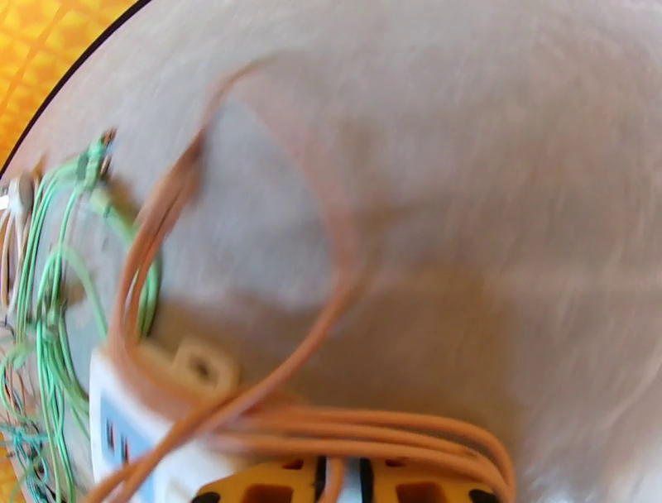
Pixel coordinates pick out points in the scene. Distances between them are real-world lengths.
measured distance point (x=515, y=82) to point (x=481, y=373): 0.086 m
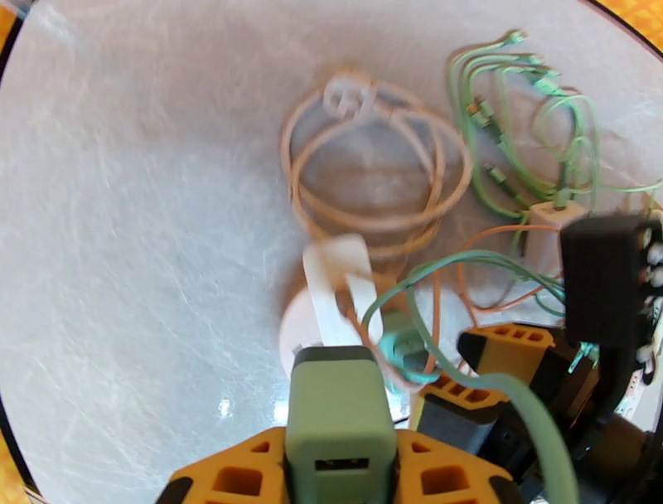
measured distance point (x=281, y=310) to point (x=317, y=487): 0.191 m
